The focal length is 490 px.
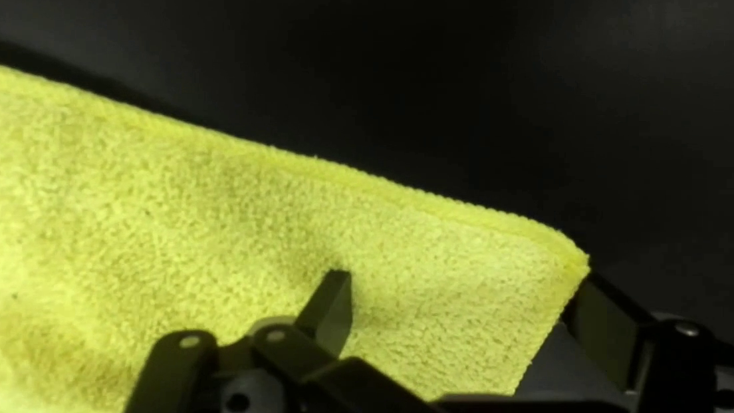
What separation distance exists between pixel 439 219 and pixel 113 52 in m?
0.100

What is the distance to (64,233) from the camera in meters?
0.134

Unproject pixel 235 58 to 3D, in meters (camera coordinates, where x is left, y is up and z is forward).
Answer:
(0.035, 0.039, 0.131)

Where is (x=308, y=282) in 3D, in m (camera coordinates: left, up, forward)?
(0.018, -0.023, 0.145)

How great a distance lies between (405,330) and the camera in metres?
0.153

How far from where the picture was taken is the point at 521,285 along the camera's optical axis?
5.97 inches

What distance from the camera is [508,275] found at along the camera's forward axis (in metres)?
0.150

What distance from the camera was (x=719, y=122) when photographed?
143 mm

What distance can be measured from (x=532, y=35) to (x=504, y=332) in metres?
0.090

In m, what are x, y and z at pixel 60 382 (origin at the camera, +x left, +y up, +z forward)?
(0.091, -0.052, 0.144)

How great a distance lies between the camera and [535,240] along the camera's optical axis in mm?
147

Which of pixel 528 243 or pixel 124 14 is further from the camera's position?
pixel 528 243

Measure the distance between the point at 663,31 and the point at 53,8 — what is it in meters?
0.161

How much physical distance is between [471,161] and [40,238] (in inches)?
4.82

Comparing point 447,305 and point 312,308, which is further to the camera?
point 447,305

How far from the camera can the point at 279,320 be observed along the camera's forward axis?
143 mm

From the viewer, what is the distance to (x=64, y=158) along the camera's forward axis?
12.7cm

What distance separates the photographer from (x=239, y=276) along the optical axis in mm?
143

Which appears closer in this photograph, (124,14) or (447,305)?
(124,14)

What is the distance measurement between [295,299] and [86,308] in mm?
60

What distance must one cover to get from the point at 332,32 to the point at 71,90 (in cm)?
6.8
